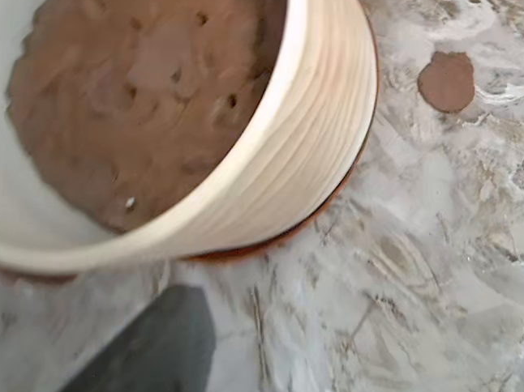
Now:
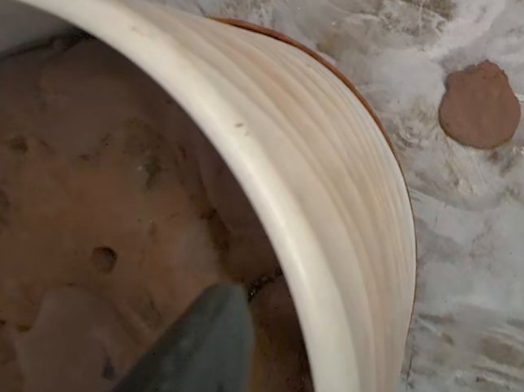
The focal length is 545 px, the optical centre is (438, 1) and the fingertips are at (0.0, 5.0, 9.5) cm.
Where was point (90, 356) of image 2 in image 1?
[171, 63]
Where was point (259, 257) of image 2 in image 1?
[272, 53]
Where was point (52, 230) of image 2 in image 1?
out of view
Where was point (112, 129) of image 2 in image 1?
out of view
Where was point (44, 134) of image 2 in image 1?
out of view
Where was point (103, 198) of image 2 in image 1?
out of view
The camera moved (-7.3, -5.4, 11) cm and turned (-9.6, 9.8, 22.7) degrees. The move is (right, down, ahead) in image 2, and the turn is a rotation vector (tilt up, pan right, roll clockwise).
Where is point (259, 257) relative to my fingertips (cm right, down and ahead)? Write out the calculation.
Same point in image 1: (272, 53)
Lens distortion: small
Without the rotation = (272, 53) rotated by (9.6, -9.8, -22.7) degrees = (186, 46)
Shift in y = 46 - 257 = -211 px
Pixels from centre = 46 - 1 = 45 px
Depth = (focal length · move down - pixels from centre · move ahead) / shift = (545 · (-5.4) - 45 · 11) / (-211) = (-2943 - 495) / (-211) = -3438 / (-211) = 16.3 cm
Right of the camera ≈ -5.4 cm
Down from the camera ≈ 7.2 cm
From the fingertips = (right, down, depth) - fingertips = (-5.4, 7.2, 16.3) - (0.0, 5.0, 9.5) = (-5.4, 2.2, 6.8) cm
Would closing now pinch that exact spot? no
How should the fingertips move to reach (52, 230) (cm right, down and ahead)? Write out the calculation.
Same point in image 1: out of view, so can't triangulate
Depth ≈ 17.2 cm
Right of the camera ≈ -12.2 cm
Down from the camera ≈ 6.7 cm
From the fingertips = (right, down, depth) - fingertips = (-12.2, 6.7, 17.2) - (0.0, 5.0, 9.5) = (-12.2, 1.7, 7.7) cm
Would closing now pinch that exact spot? no
